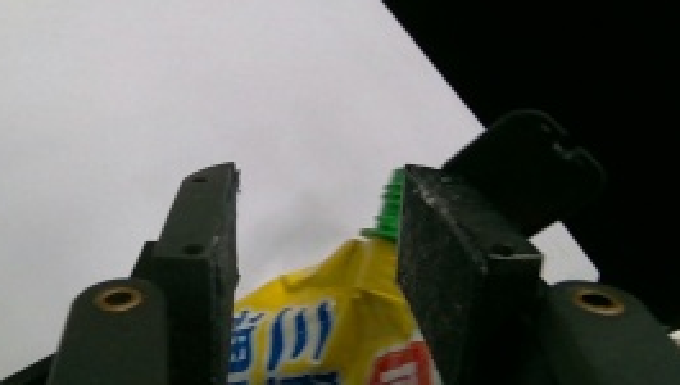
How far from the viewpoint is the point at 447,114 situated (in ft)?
1.981

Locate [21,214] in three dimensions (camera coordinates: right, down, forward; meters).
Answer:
(-0.158, 0.011, 0.258)

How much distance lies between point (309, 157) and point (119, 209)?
16.7 centimetres

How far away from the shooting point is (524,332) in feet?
0.266

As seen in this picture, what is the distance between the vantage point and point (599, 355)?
6.6cm

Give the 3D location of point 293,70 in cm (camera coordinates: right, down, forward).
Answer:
(-4.0, -10.2, 46.8)

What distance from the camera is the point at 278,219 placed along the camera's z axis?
0.374 m

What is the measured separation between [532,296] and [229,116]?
33.6 centimetres

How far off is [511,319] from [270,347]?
86 mm

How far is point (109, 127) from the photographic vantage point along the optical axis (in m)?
0.318

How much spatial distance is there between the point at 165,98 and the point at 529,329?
0.323 metres

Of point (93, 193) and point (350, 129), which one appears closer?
point (93, 193)

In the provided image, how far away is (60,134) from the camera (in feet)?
0.963

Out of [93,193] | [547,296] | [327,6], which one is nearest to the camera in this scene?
[547,296]

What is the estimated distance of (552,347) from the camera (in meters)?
0.072

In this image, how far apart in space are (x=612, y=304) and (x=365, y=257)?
7.1 cm

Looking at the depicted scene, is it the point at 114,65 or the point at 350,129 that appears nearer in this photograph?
the point at 114,65

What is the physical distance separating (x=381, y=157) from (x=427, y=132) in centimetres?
9.1

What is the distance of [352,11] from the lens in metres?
0.582

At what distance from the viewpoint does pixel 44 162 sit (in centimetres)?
27.9

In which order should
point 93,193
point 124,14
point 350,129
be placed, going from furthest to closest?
1. point 350,129
2. point 124,14
3. point 93,193

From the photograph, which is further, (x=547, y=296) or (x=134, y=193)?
(x=134, y=193)

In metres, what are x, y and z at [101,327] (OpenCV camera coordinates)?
(-0.028, 0.016, 0.063)
